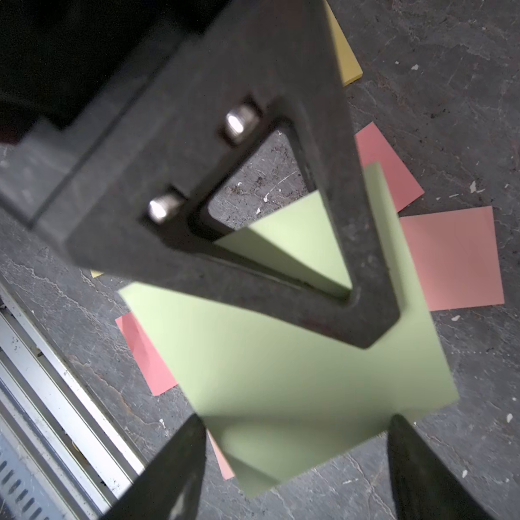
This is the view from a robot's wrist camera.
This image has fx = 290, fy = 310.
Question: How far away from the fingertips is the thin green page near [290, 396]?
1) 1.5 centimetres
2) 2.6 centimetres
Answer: 1)

